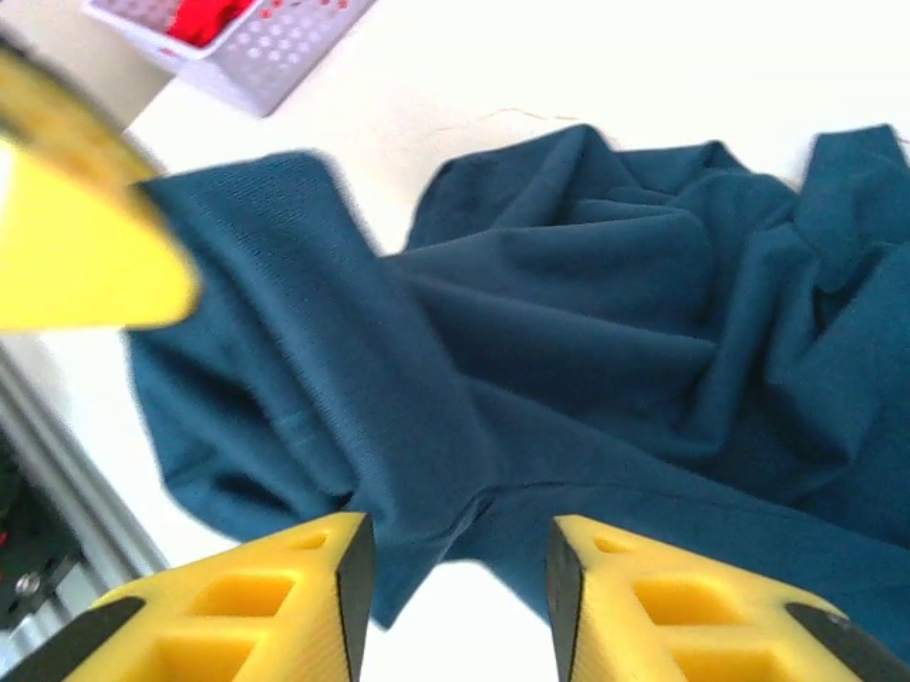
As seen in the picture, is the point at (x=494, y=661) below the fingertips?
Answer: Yes.
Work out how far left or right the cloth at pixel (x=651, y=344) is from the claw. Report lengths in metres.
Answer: 0.087m to the right.
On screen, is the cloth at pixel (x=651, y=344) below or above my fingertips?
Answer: The cloth at pixel (x=651, y=344) appears above the fingertips in the 2D image.
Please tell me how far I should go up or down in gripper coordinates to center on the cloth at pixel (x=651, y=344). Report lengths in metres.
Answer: Move the gripper 0.042m down.
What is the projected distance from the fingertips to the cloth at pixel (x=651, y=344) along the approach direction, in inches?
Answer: 6.1in ahead.
